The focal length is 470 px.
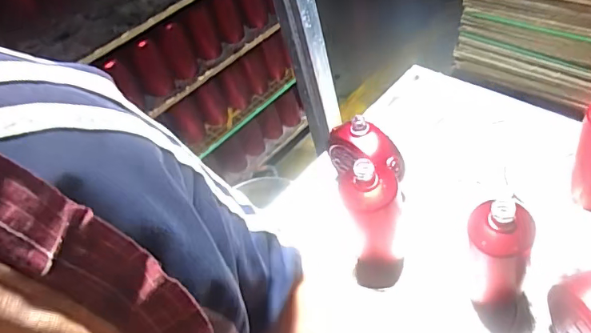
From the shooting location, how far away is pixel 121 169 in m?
0.191

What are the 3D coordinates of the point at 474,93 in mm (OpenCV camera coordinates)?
(359, -146, 893)

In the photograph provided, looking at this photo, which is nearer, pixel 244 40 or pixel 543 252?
pixel 543 252

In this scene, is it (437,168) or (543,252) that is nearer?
(543,252)

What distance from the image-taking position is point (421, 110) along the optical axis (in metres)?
0.934

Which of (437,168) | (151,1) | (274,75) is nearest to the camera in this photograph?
(437,168)

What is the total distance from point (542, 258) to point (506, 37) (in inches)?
47.41

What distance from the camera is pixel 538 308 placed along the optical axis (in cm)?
61.7

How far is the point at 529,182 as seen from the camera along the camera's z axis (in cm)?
73.5

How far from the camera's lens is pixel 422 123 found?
0.919m

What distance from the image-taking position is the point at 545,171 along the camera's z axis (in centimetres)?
73.9

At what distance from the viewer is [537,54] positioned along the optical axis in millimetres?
1573

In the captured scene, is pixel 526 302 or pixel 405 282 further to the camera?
pixel 405 282

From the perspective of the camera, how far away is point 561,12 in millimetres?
1402

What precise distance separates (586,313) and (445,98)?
52.8 centimetres

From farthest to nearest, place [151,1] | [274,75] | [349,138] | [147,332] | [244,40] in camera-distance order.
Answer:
[274,75] → [244,40] → [151,1] → [349,138] → [147,332]

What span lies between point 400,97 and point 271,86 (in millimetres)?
774

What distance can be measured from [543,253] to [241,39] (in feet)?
3.742

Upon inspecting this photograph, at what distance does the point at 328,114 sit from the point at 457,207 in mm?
282

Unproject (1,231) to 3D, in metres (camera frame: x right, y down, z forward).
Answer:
(-0.082, 0.018, 0.156)

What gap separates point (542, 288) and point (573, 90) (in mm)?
1214

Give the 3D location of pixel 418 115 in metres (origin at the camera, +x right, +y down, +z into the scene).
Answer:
(0.254, -0.103, 0.932)

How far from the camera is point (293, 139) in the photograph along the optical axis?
1855 mm
